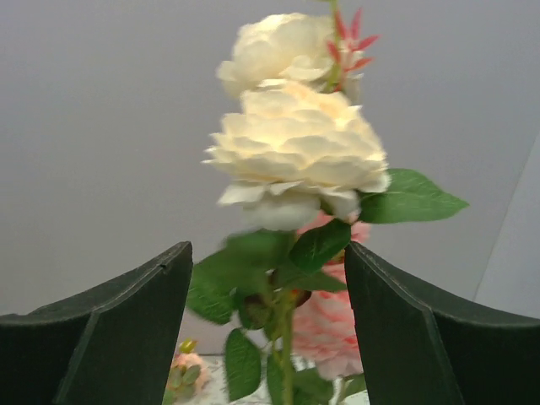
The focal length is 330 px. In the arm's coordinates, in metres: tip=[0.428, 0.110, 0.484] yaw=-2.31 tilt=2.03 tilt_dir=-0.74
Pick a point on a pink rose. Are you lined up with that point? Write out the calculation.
Pink rose: pixel (325, 341)
Where the gripper would land, going straight down: (267, 248)
Offset right in the picture ≈ 0.032 m
Offset up in the picture ≈ 0.011 m (as if seen from straight overhead; perspective puts the point's pixel below the landing spot)
Picture right, in the arm's axes = (cos(yaw), sin(yaw)) = (cos(-2.31), sin(-2.31)) = (-0.674, -0.739)
Picture up, in the arm's axes = (-sin(yaw), cos(yaw)) = (0.739, -0.674)
Move = offset right × picture right + offset up × picture up = 0.032 × (-0.674, -0.739) + 0.011 × (0.739, -0.674) = (-0.013, -0.031) m
Goal = tip + move = (0.428, 0.110) + (-0.013, -0.031) = (0.415, 0.079) m
Distance to move = √((-0.013)² + (-0.031)²) = 0.034 m
Lined up (within 0.02 m)? 0.034 ≥ 0.02, so no
